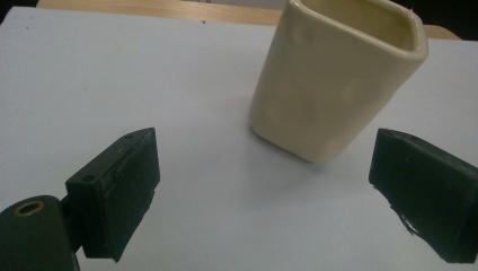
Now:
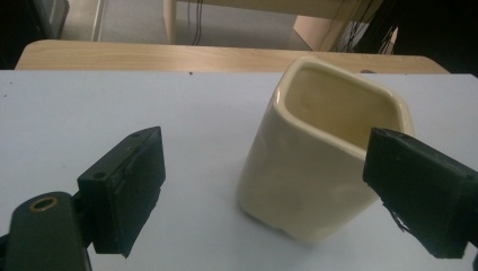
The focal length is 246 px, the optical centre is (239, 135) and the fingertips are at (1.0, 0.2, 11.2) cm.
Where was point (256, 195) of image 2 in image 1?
[268, 112]
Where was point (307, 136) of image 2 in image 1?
[324, 24]
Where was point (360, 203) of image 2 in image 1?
[374, 105]
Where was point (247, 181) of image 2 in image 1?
[259, 97]
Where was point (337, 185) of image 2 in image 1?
[350, 84]
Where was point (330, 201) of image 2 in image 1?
[341, 105]
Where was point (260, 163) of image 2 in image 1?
[274, 70]
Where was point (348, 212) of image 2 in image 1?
[358, 119]
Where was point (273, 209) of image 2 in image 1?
[284, 125]
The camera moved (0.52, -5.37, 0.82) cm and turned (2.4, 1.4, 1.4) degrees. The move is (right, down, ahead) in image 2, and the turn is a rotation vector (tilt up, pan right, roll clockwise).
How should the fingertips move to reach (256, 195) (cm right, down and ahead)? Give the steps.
Same point in image 1: (268, 112)
Lens distortion: small
Corrected for the turn = (268, 112) rotated by (-2.4, -1.4, -1.4) degrees = (261, 122)
Disparity in y = 122 - 195 = -73 px
Pixels from centre = 122 - 135 = -13 px
Depth = (focal length * move down - pixels from centre * move ahead) / disparity = (246 * (-5.37) - (-13) * 0.82) / (-73) = (-1321.02 - (-10.66)) / (-73) = -1310.36 / (-73) = 18.0 cm
Right of the camera = (x - centre x) * depth / focal length = (256 - 239) * 18.0 / 246 = 1.2 cm
Down from the camera = (y - centre y) * depth / focal length = (195 - 135) * 18.0 / 246 = 4.4 cm
From the fingertips = (right, down, depth) - fingertips = (1.2, 4.4, 18.0) - (1.0, 0.2, 11.2) = (0.2, 4.2, 6.8) cm
Would closing now pinch that exact spot? no
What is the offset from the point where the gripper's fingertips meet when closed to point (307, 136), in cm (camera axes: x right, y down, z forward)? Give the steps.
Same point in image 1: (324, 24)
Lens distortion: small
Corrected for the turn = (324, 24) rotated by (-2.4, -1.4, -1.4) degrees = (313, 35)
Disparity in y = 35 - 136 = -101 px
Pixels from centre = 35 - 135 = -100 px
Depth = (focal length * move down - pixels from centre * move ahead) / disparity = (246 * (-5.37) - (-100) * 0.82) / (-101) = (-1321.02 - (-82)) / (-101) = -1239.02 / (-101) = 12.3 cm
Right of the camera = (x - centre x) * depth / focal length = (307 - 239) * 12.3 / 246 = 3.4 cm
Down from the camera = (y - centre y) * depth / focal length = (136 - 135) * 12.3 / 246 = 0.1 cm
From the fingertips = (right, down, depth) - fingertips = (3.4, 0.1, 12.3) - (1.0, 0.2, 11.2) = (2.4, -0.1, 1.1) cm
Would closing now pinch that exact spot? maybe
